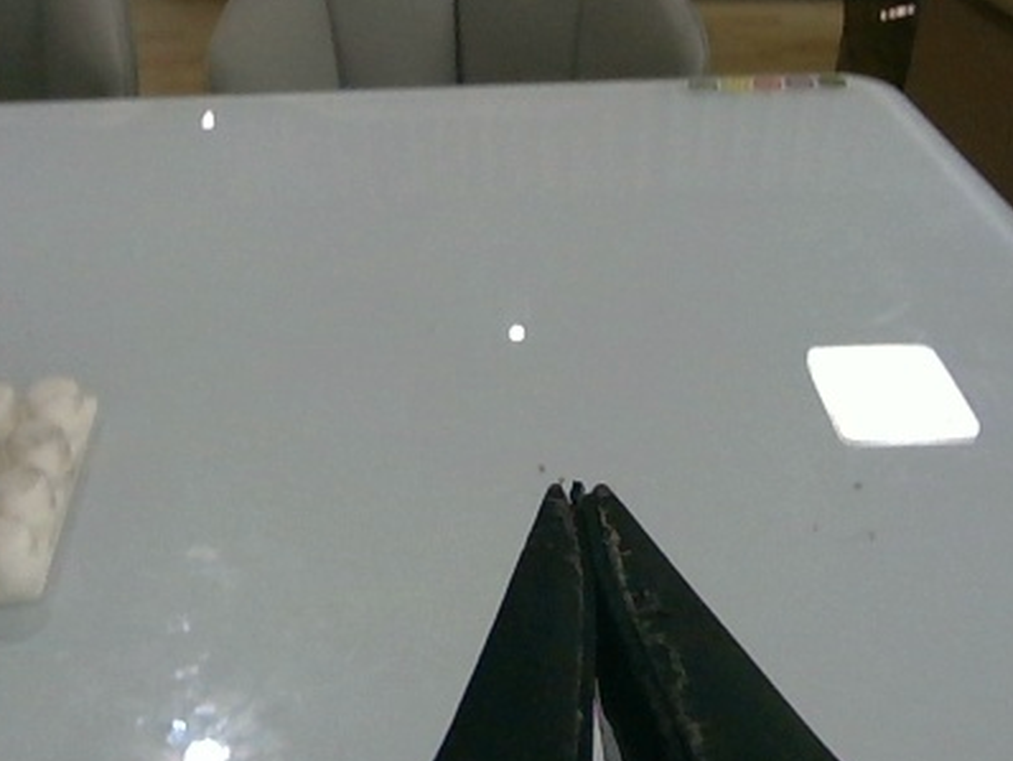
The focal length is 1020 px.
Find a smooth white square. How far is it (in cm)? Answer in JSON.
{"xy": [889, 393], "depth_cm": 53.3}
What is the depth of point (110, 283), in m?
0.643
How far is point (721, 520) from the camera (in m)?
0.460
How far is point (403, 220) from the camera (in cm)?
70.5
